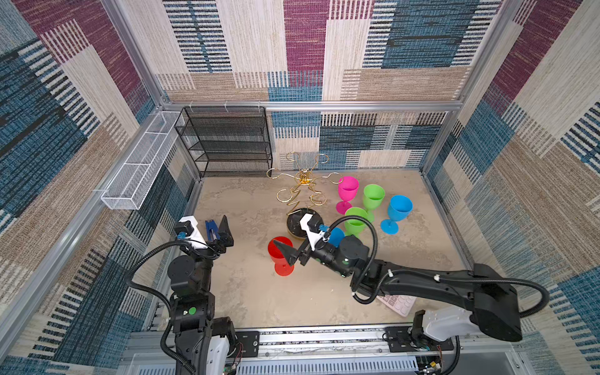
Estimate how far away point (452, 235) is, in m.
1.04
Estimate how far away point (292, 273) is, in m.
0.90
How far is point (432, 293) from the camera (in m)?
0.48
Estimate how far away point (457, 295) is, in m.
0.45
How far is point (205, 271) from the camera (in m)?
0.58
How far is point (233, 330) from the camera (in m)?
0.69
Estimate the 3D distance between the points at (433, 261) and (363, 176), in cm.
49.4
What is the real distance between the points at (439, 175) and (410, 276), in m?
0.82
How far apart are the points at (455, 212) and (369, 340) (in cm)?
65.8
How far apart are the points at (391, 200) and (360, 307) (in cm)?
40.0
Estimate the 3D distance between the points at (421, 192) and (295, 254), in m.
0.83
